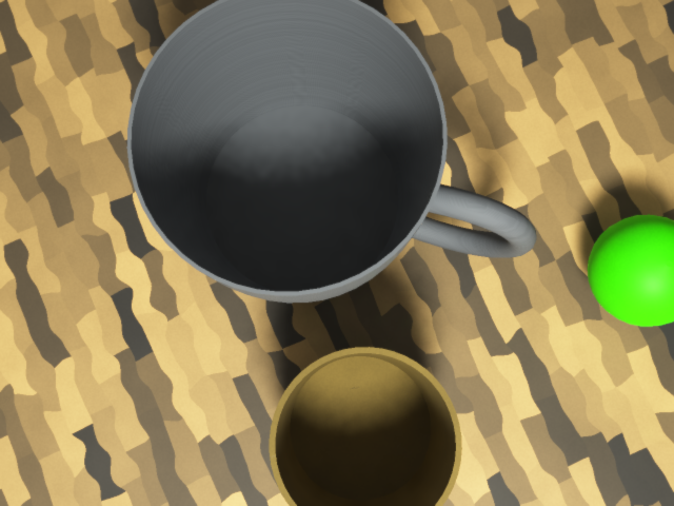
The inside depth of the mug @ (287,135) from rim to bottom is 3.7 inches.
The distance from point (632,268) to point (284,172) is 5.7 inches.
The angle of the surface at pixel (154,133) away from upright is 1 degree.
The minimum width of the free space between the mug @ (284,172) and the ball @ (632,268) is 1.4 inches.
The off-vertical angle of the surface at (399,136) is 7 degrees.
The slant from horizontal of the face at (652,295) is 36 degrees.
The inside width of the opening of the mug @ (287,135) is 3.8 inches.
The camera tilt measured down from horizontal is 82 degrees.
